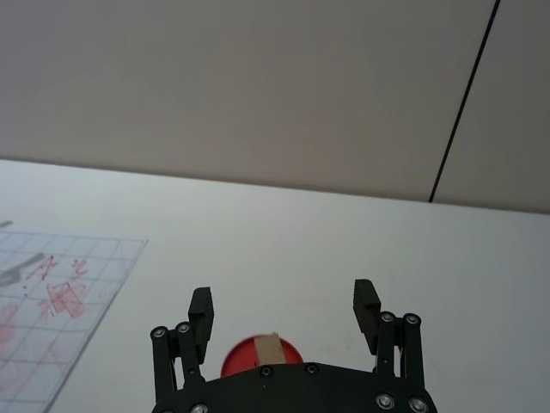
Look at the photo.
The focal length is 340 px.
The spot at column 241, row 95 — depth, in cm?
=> around 39.1 centimeters
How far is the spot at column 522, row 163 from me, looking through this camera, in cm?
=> around 38.1 centimeters
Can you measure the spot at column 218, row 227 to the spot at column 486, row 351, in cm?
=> around 28.7 centimeters
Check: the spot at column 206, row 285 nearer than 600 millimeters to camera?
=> yes
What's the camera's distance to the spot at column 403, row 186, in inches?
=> around 16.7 inches
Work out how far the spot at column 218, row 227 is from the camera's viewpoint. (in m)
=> around 0.397 meters
